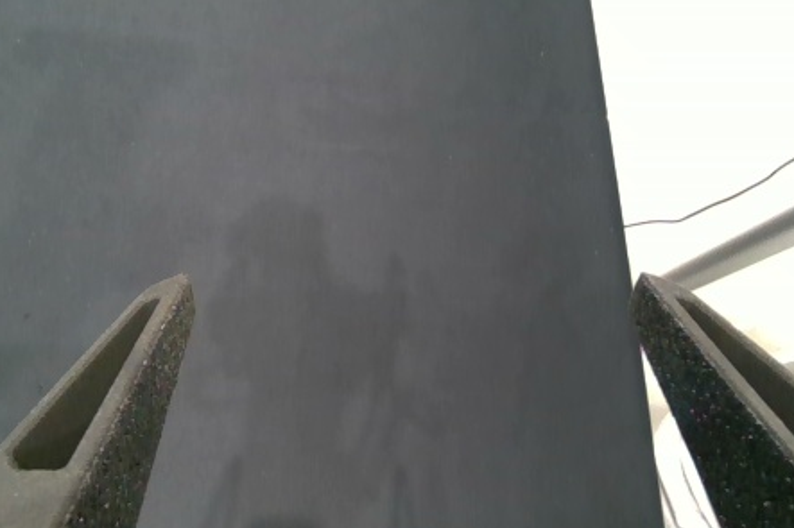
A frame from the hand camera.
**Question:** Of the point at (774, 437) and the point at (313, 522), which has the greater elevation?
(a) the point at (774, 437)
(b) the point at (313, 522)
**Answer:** (a) the point at (774, 437)

